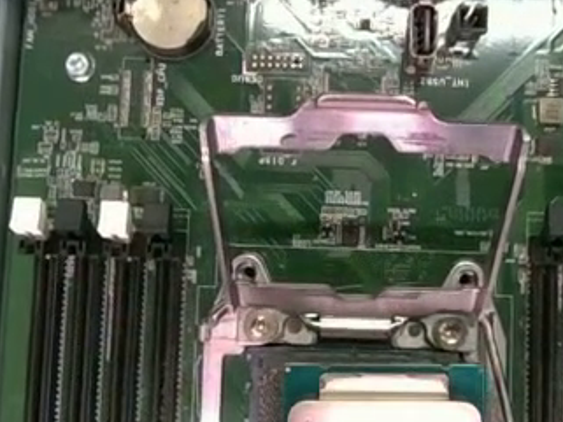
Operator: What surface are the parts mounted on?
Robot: A green circuit board.
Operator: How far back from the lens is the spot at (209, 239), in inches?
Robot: 7.1 inches
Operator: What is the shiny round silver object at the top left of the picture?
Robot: It is a coin cell battery.
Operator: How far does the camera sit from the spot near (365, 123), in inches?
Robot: 5.0 inches
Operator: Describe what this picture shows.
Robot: A close-up of a green computer motherboard with an open metal socket frame above a processor, memory slots on both sides, and a round battery near the top left.
